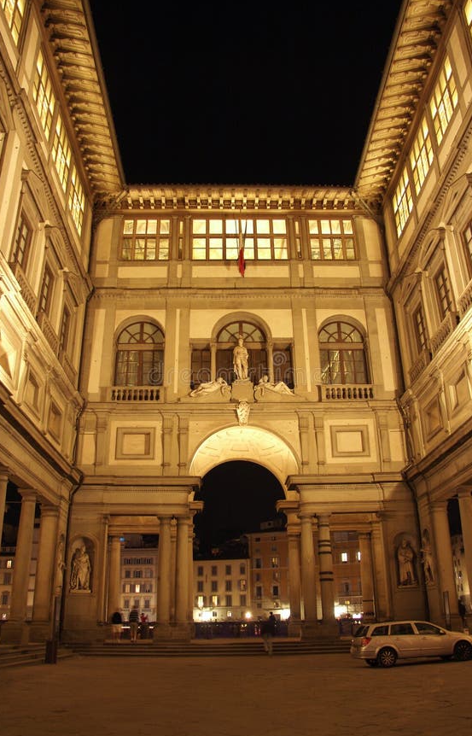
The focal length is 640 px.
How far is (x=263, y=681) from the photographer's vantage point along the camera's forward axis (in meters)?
15.0

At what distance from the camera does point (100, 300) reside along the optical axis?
32797 mm

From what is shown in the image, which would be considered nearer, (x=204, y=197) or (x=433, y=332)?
(x=433, y=332)

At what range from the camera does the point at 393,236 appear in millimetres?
32853

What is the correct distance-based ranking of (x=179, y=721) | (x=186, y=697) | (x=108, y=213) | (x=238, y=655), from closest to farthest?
(x=179, y=721)
(x=186, y=697)
(x=238, y=655)
(x=108, y=213)

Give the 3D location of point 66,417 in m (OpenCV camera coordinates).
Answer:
(-7.46, 2.19, 28.16)

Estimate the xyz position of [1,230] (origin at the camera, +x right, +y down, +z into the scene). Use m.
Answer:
(-7.22, -4.21, 19.72)

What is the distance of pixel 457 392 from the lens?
2429 cm

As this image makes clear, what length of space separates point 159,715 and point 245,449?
23.6 metres

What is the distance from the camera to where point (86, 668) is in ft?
62.3

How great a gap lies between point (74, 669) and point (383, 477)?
1595cm

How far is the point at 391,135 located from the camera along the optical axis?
30.3 metres

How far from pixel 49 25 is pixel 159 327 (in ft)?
46.1

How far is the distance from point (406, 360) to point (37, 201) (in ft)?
58.6

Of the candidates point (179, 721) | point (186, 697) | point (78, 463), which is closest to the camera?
point (179, 721)

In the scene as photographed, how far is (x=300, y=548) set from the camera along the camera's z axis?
3395cm

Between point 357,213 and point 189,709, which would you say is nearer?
point 189,709

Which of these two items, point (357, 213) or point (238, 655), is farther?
point (357, 213)

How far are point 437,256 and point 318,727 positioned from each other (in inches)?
833

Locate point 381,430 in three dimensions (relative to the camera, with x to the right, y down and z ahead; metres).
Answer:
(6.85, 2.94, 29.97)

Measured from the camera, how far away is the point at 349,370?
32.2m

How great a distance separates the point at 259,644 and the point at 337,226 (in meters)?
21.5

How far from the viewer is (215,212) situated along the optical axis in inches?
1371
